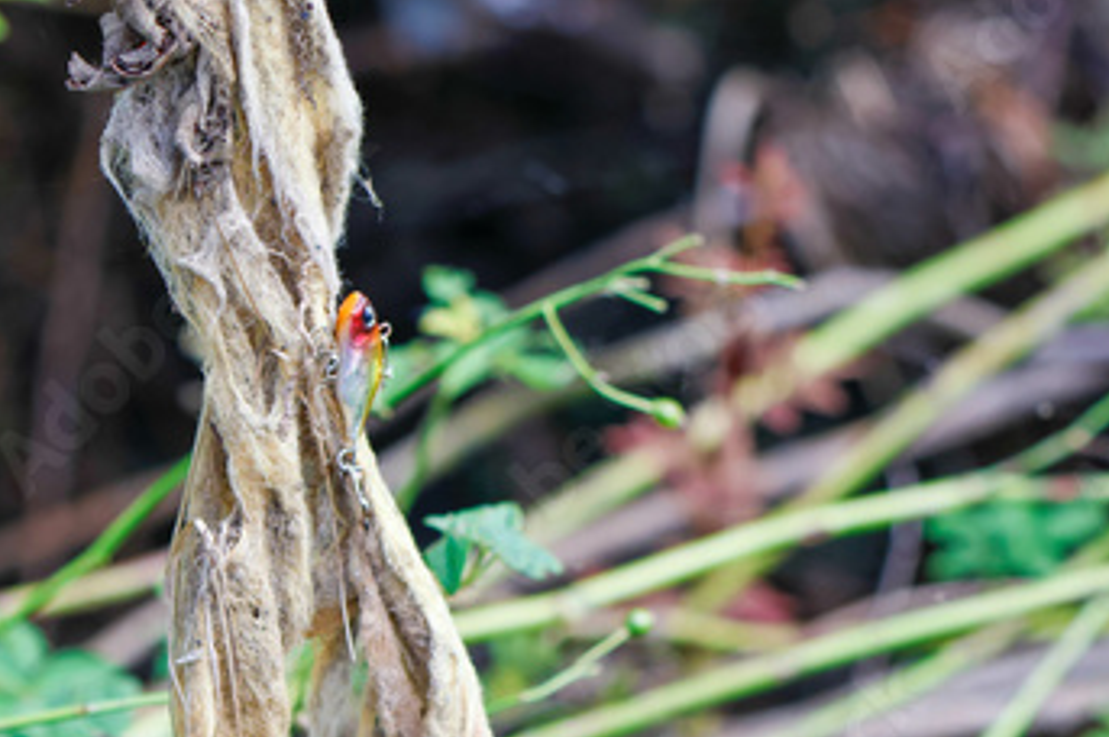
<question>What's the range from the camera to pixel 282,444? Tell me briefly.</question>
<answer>About 43.0 cm.</answer>
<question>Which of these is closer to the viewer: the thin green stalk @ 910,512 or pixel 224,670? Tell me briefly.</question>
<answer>It looks like pixel 224,670 is nearer.</answer>
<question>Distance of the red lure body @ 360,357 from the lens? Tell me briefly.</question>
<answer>Depth: 43.3 cm.</answer>
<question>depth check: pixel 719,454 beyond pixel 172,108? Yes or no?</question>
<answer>yes</answer>
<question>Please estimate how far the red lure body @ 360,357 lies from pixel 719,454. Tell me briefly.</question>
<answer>Somewhere around 45.8 cm.</answer>
